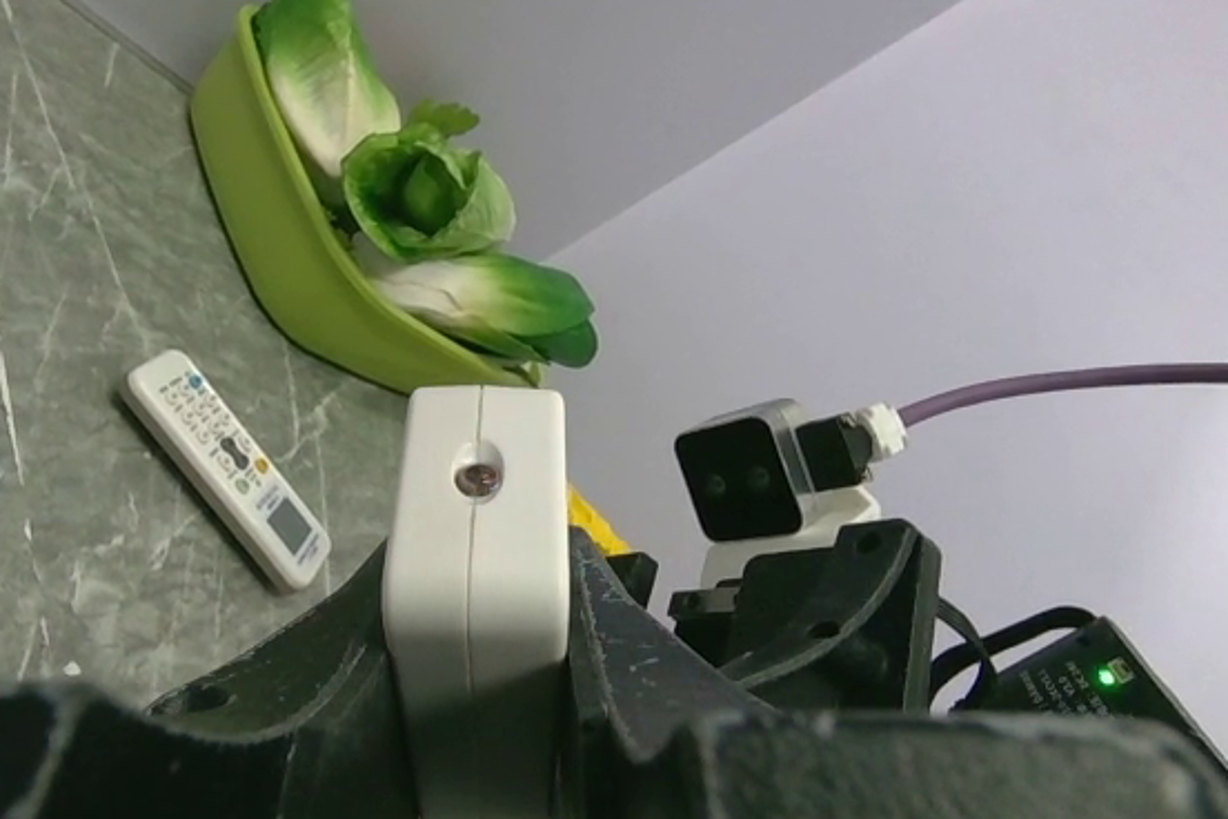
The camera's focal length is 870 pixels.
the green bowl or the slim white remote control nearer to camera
slim white remote control
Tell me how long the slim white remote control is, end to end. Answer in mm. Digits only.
129
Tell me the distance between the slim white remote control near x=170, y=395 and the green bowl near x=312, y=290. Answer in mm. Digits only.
164
